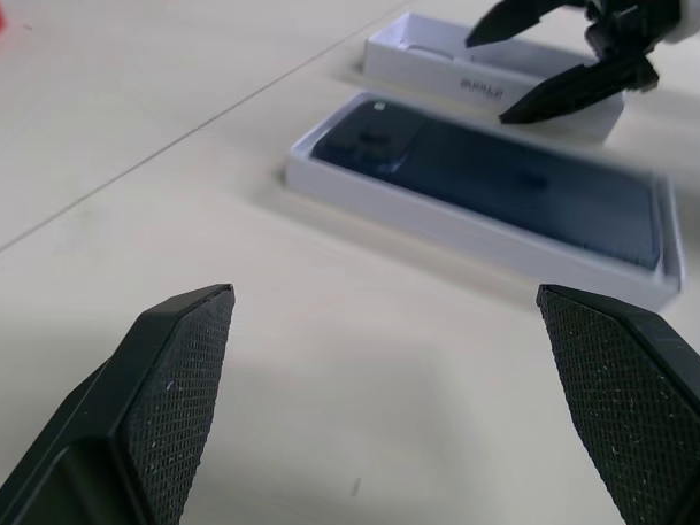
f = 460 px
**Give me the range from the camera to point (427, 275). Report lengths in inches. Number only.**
7.7

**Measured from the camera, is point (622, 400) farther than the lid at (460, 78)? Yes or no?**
No

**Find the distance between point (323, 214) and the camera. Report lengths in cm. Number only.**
22.0

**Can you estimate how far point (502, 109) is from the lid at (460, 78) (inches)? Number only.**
1.4

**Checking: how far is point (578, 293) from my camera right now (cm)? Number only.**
9.3

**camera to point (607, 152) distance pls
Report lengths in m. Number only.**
0.305

